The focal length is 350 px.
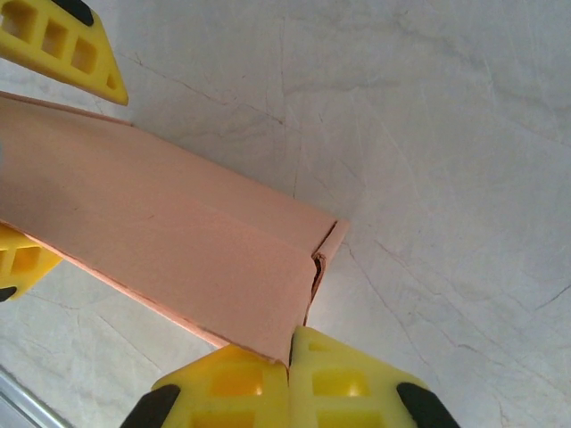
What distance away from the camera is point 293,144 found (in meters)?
0.208

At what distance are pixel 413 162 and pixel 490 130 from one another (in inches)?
1.69

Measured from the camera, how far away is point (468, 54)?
185 mm

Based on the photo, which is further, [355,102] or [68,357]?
[68,357]

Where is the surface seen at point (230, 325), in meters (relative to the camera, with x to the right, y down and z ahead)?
(-0.012, 0.026, 0.082)

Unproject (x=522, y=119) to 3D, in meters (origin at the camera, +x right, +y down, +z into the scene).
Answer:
(0.129, -0.051, 0.185)

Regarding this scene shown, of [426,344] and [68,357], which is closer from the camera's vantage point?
[426,344]

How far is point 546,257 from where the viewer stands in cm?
19.4

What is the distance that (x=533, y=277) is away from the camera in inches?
7.73

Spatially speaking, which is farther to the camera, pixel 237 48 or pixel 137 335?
pixel 137 335

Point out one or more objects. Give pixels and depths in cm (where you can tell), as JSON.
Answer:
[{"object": "paper box", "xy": [161, 240]}, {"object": "table", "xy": [428, 134], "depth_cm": 19.4}]

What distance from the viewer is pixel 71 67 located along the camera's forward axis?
0.408 ft

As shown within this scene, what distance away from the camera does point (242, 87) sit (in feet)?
0.682

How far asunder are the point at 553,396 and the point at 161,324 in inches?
9.75

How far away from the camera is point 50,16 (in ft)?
0.370

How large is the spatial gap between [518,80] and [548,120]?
2.6 centimetres

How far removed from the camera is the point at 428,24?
0.186 m

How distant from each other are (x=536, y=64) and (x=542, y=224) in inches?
3.34
